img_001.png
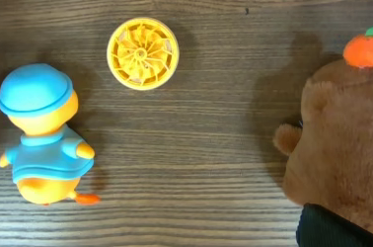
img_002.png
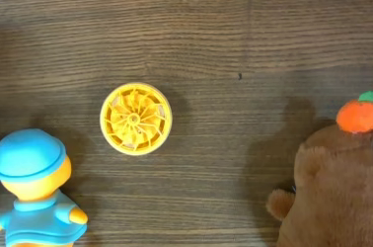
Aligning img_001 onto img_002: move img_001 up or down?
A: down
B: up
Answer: A: down
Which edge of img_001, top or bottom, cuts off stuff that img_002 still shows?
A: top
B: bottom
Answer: A: top
